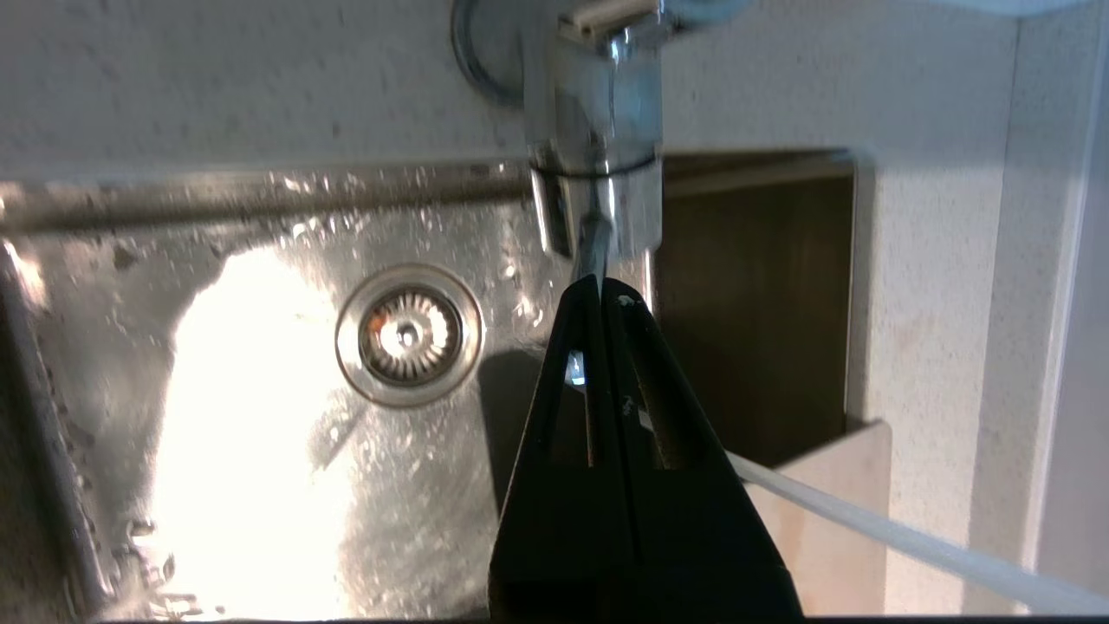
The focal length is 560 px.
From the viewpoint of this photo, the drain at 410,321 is 46 cm away.
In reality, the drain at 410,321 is 12 cm wide.
